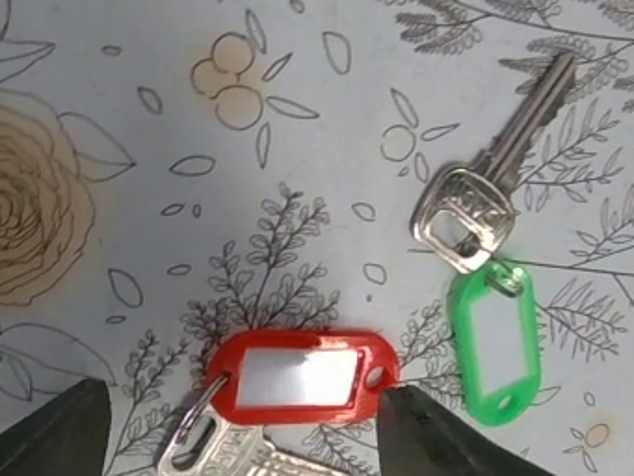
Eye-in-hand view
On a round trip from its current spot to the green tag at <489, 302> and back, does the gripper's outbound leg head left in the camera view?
No

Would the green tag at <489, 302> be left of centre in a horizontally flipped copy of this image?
Yes

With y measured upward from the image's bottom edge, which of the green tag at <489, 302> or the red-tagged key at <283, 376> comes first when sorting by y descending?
The green tag

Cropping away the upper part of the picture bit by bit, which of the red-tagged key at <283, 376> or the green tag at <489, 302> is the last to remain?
The red-tagged key

